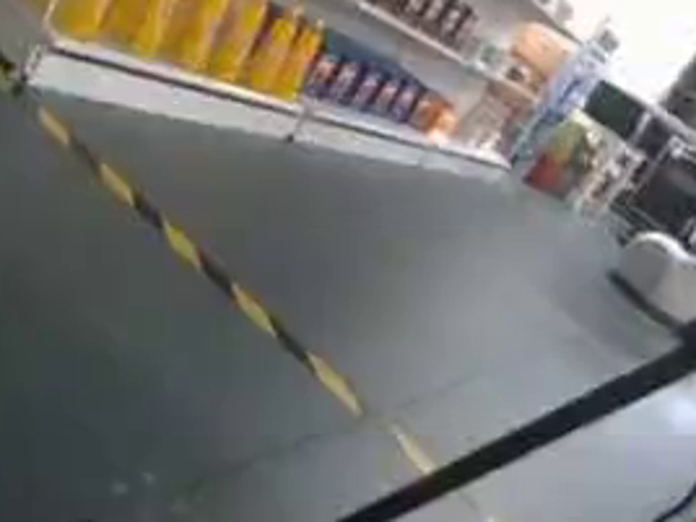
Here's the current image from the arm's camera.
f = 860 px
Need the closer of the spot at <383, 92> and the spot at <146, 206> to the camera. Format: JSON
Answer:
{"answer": "spot at <146, 206>"}
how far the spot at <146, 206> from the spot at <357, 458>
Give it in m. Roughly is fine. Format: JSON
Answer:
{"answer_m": 0.6}
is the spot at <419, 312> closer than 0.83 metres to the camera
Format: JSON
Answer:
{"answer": false}
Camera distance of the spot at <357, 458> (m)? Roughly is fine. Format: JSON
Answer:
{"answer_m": 1.2}
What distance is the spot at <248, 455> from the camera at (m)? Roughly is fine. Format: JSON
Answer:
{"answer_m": 1.0}
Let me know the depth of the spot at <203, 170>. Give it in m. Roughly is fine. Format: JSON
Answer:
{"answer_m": 1.9}
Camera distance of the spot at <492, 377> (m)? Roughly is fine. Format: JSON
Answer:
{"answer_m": 1.8}
